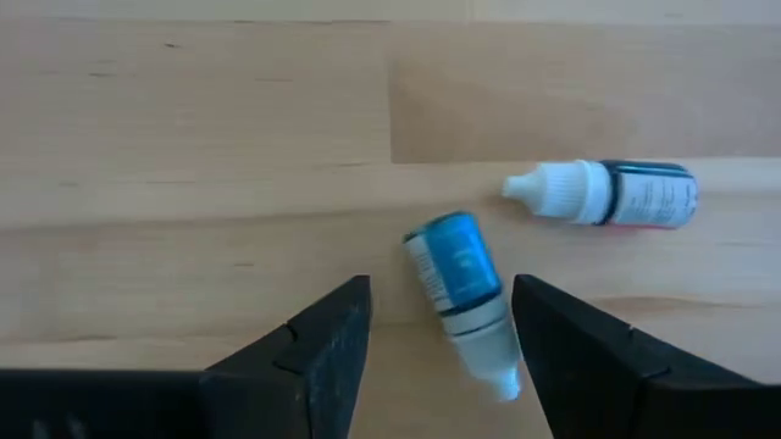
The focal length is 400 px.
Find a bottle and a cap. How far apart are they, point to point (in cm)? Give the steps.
Bottle: pixel (608, 193), depth ≈ 11.0 cm
Cap: pixel (565, 190), depth ≈ 11.4 cm
Gap across the image ≈ 1.0 cm
Depth gap = 11.4 - 11.0 = 0.4 cm
Straight-line distance = √(gap across the image² + depth gap²) = √(1.0² + 0.4²) = 1.1 cm
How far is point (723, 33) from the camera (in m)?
0.142
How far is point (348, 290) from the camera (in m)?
0.092
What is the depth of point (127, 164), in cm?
11.4
